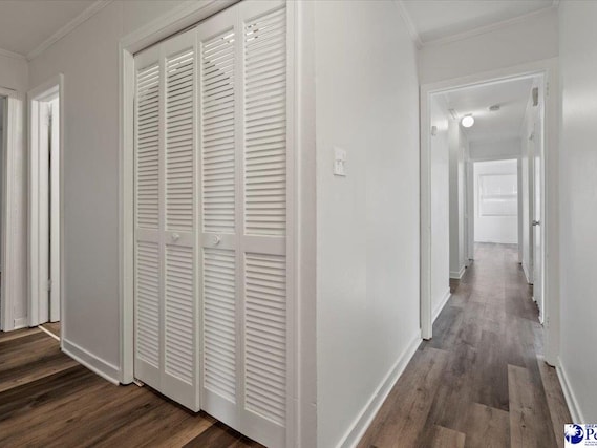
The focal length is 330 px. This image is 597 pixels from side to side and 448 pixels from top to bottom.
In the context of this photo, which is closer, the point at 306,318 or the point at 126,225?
the point at 306,318

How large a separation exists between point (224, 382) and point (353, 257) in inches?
35.3

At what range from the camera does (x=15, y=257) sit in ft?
9.95

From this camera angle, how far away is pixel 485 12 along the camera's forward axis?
231 cm

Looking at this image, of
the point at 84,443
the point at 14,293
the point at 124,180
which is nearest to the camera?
the point at 84,443

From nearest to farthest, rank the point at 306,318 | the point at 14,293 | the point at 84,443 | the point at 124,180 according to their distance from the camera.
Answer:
the point at 306,318 < the point at 84,443 < the point at 124,180 < the point at 14,293

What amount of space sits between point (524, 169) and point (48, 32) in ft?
20.6

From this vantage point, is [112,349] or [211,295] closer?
[211,295]

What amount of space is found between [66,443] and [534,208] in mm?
4646

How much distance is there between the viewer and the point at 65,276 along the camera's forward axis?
252cm

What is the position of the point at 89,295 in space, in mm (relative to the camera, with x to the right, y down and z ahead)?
(-1485, 507, 2317)

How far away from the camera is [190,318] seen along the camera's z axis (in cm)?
177

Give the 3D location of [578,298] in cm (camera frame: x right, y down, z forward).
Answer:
(146, 39, 169)

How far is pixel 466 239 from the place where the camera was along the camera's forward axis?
21.8ft

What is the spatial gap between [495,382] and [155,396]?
212 cm

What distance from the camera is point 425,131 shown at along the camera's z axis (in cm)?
277

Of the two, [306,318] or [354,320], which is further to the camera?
[354,320]

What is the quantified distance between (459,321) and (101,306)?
10.3 feet

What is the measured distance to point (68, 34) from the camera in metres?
2.50

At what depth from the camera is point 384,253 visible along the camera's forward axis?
1.97 m

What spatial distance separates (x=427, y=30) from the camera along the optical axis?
101 inches

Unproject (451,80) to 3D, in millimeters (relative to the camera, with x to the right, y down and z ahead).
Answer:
(1241, -1165, 2632)

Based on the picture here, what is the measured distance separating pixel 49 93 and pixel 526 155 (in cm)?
590
